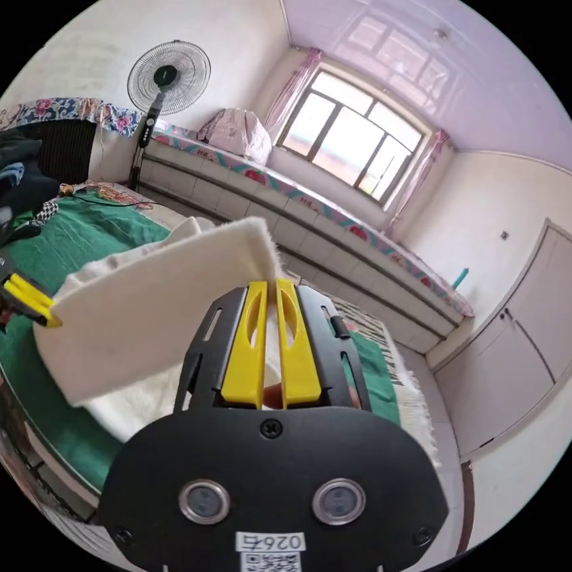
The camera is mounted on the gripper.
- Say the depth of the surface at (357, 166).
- Roughly 2.962 m.
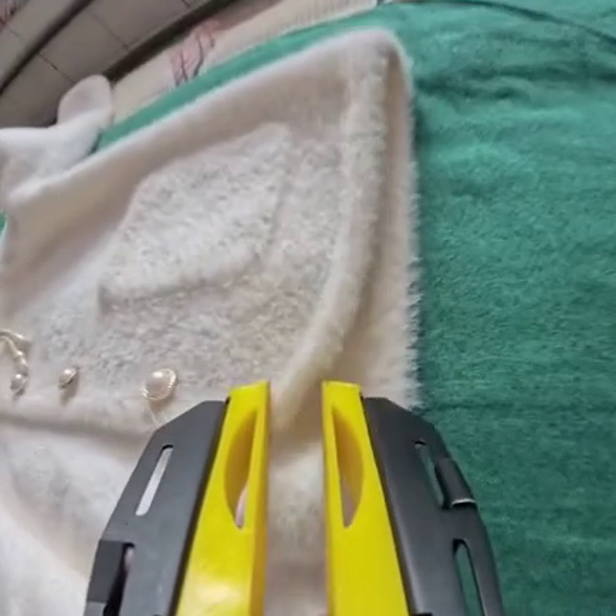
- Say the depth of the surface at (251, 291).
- Roughly 0.249 m.
